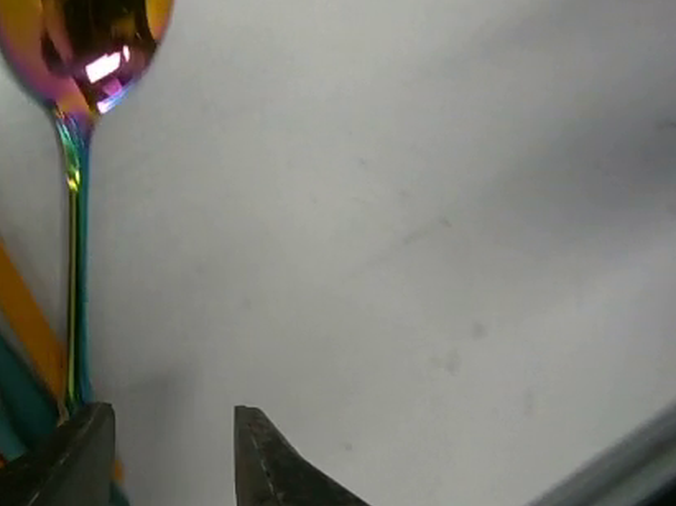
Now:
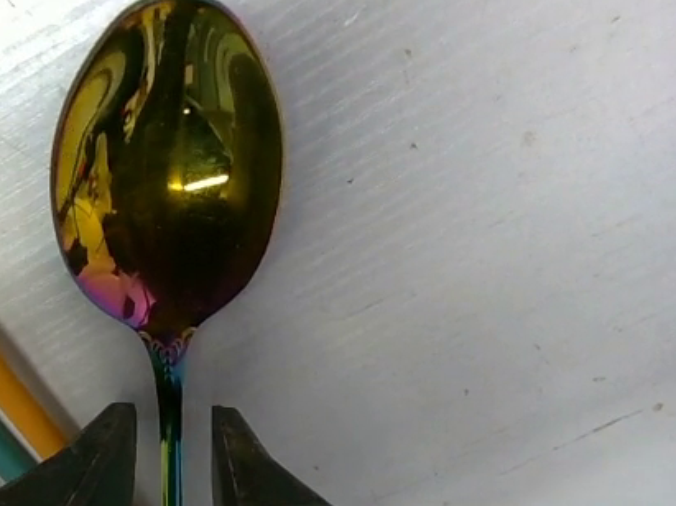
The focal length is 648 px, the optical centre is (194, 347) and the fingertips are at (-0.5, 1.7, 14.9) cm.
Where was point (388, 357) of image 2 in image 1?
[253, 162]
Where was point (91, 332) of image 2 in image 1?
[4, 115]
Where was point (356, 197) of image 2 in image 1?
[228, 12]
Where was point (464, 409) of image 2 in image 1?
[312, 217]
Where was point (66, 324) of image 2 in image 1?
out of view
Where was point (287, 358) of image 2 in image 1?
[173, 156]
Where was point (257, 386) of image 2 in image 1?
[148, 182]
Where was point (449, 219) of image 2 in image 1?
[297, 39]
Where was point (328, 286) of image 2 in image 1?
[206, 90]
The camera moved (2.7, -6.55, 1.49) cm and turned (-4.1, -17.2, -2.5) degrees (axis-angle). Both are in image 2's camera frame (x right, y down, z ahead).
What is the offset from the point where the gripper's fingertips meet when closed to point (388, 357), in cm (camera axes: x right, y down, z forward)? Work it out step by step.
Match in image 1: (253, 162)
Lens distortion: small
With the camera's turn undone = (253, 162) rotated by (4.1, 17.2, 2.5) degrees = (476, 101)
Parallax in y = 101 − 357 = -256 px
Pixels from centre = 101 − 347 = -246 px
Depth = (focal length × move down − pixels from centre × move ahead) ÷ parallax = (648 × (-6.55) − (-246) × 1.49) ÷ (-256) = (-4244.4 − (-366.54)) ÷ (-256) = -3877.86 ÷ (-256) = 15.1 cm
Right of the camera = (x − centre x) × depth ÷ focal length = (388 − 194) × 15.1 ÷ 648 = 4.5 cm
Down from the camera = (y − centre y) × depth ÷ focal length = (357 − 347) × 15.1 ÷ 648 = 0.2 cm
From the fingertips = (right, down, depth) − fingertips = (4.5, 0.2, 15.1) − (-0.5, 1.7, 14.9) = (5.0, -1.5, 0.2) cm
Between the fingers? no
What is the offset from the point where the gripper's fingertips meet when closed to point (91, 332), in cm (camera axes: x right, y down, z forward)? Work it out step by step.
Match in image 1: (4, 115)
Lens distortion: small
With the camera's turn undone = (4, 115) rotated by (4.1, 17.2, 2.5) degrees = (212, 67)
Parallax in y = 67 − 332 = -265 px
Pixels from centre = 67 − 347 = -280 px
Depth = (focal length × move down − pixels from centre × move ahead) ÷ parallax = (648 × (-6.55) − (-280) × 1.49) ÷ (-265) = (-4244.4 − (-417.2)) ÷ (-265) = -3827.2 ÷ (-265) = 14.4 cm
Right of the camera = (x − centre x) × depth ÷ focal length = (91 − 194) × 14.4 ÷ 648 = -2.3 cm
Down from the camera = (y − centre y) × depth ÷ focal length = (332 − 347) × 14.4 ÷ 648 = -0.3 cm
From the fingertips = (right, down, depth) − fingertips = (-2.3, -0.3, 14.4) − (-0.5, 1.7, 14.9) = (-1.8, -2.0, -0.5) cm
Between the fingers? maybe
